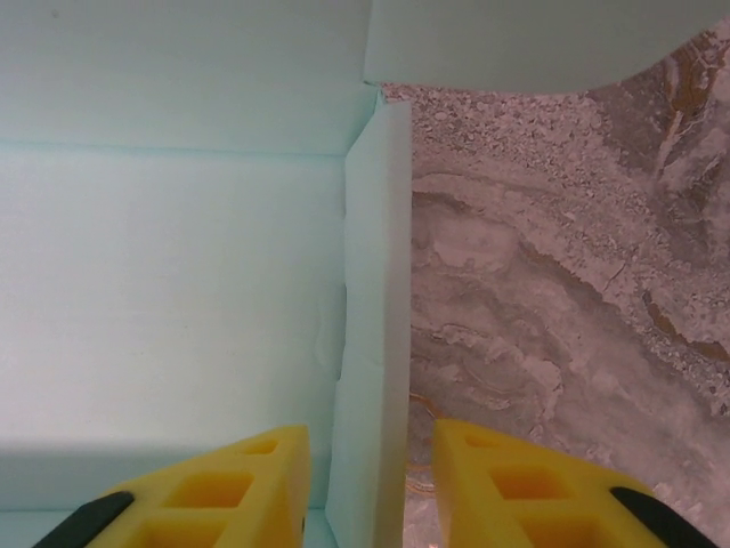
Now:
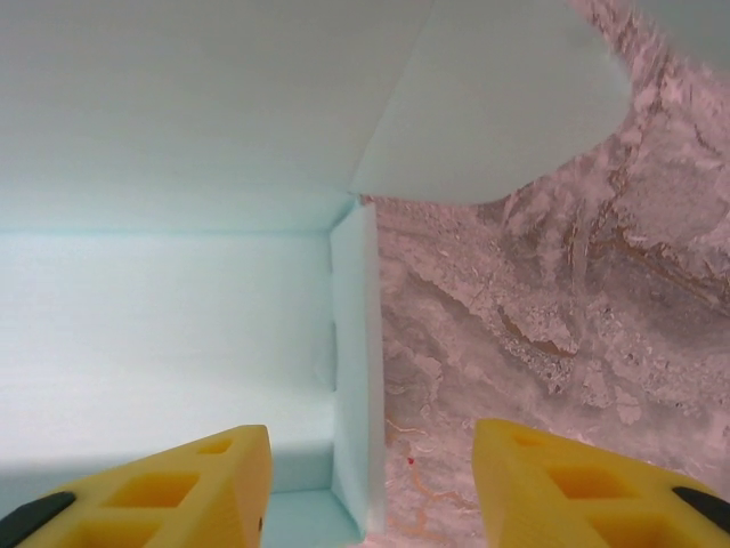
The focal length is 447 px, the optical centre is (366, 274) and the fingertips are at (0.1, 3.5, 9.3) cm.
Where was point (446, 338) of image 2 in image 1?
[569, 335]
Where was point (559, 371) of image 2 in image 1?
[726, 385]
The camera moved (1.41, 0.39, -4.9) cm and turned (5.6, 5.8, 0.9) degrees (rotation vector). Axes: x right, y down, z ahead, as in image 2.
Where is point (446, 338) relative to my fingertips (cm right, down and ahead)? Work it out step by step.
In image 1: (569, 335)
Lens distortion: small
Without the rotation = (569, 335) rotated by (-5.6, -5.8, -0.9) degrees = (521, 374)
Shift in x = 521 − 446 = 75 px
Pixels from centre = 521 − 366 = 155 px
Depth = (focal length × move right − pixels from centre × move ahead) / shift = (447 × 1.41 − 155 × (-4.9)) / 75 = (630.27 − (-759.5)) / 75 = 1389.77 / 75 = 18.5 cm
Right of the camera = (x − centre x) × depth / focal length = (446 − 366) × 18.5 / 447 = 3.3 cm
Down from the camera = (y − centre y) × depth / focal length = (338 − 274) × 18.5 / 447 = 2.6 cm
From the fingertips = (right, down, depth) − fingertips = (3.3, 2.6, 18.5) − (0.1, 3.5, 9.3) = (3.2, -0.9, 9.2) cm
Would closing now pinch that exact spot? no
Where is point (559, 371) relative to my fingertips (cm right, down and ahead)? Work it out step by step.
In image 1: (726, 385)
Lens distortion: small
Without the rotation = (726, 385) rotated by (-5.6, -5.8, -0.9) degrees = (667, 418)
Shift in x = 667 − 559 = 108 px
Pixels from centre = 667 − 366 = 301 px
Depth = (focal length × move right − pixels from centre × move ahead) / shift = (447 × 1.41 − 301 × (-4.9)) / 108 = (630.27 − (-1474.9)) / 108 = 2105.17 / 108 = 19.5 cm
Right of the camera = (x − centre x) × depth / focal length = (559 − 366) × 19.5 / 447 = 8.4 cm
Down from the camera = (y − centre y) × depth / focal length = (371 − 274) × 19.5 / 447 = 4.2 cm
From the fingertips = (right, down, depth) − fingertips = (8.4, 4.2, 19.5) − (0.1, 3.5, 9.3) = (8.3, 0.7, 10.2) cm
Would closing now pinch that exact spot? no
